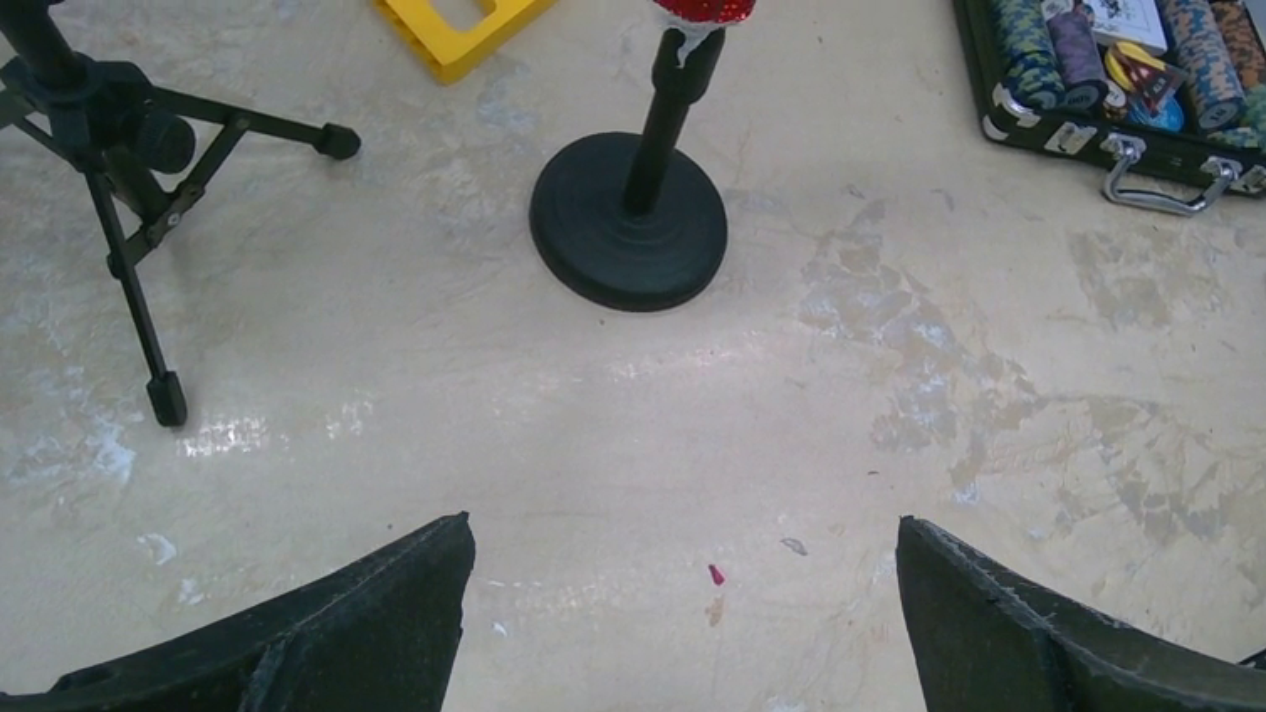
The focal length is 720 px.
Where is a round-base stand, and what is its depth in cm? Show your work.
Position in the image: (640, 261)
Endpoints: (536, 187), (720, 260)
Size in the image = √((720 - 536)² + (260 - 187)²) = 198 px
True size ≈ 10.5 cm
Distance from the camera = focal length · true size / size in the image = 720 · 10.5 / 198 = 38.2 cm
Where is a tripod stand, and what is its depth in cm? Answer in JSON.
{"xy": [121, 135], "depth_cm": 25.9}
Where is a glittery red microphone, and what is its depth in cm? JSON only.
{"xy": [625, 209], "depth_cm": 38.7}
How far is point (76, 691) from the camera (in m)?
0.064
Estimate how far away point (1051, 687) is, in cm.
8.0
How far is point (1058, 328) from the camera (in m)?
0.480
